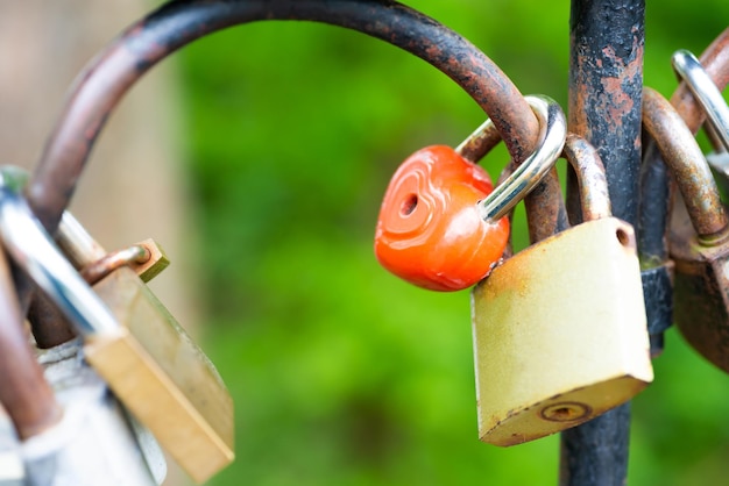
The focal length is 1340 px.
how far away is the surface at x=580, y=108 from the camera in this shot
=> 329 millimeters
how far away is the red heart-shaped padlock located at x=438, y=222 from the camera in this shot
=> 323 millimeters
how far away is the brass padlock located at x=563, y=324 from the camera in this shot
=> 304 millimeters
